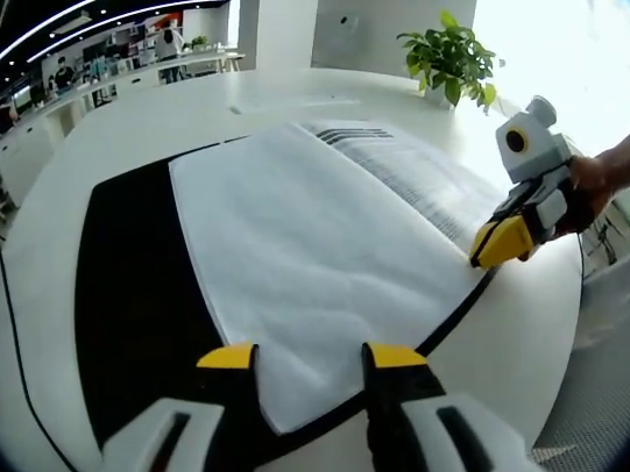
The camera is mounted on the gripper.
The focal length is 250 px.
Operator: The surface at (x=132, y=113) and the surface at (x=452, y=376): distance?
a) 150.9 cm
b) 73.1 cm
Robot: b
Operator: Compare the surface at (x=452, y=376) with the surface at (x=202, y=200): which one is closer to the camera?
a) the surface at (x=452, y=376)
b) the surface at (x=202, y=200)
Robot: a
Operator: Could you work out the distance between the surface at (x=356, y=433) and the surface at (x=249, y=80)?
a) 121.2 cm
b) 178.0 cm
c) 82.5 cm
Robot: c
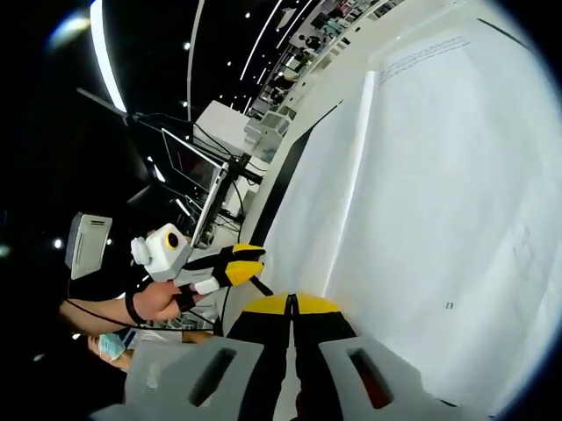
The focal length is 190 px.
Operator: The surface at (x=226, y=117) and the surface at (x=359, y=69): distance?
a) 217.6 cm
b) 1035.2 cm
c) 474.7 cm
d) 2257.9 cm
Robot: c
Operator: Compare the surface at (x=300, y=99) with the surface at (x=359, y=69): which one is closer to the camera?
a) the surface at (x=359, y=69)
b) the surface at (x=300, y=99)
Robot: a
Operator: Could you work out the distance between the surface at (x=287, y=251) and the surface at (x=312, y=111)?
a) 42.2 cm
b) 83.1 cm
Robot: a
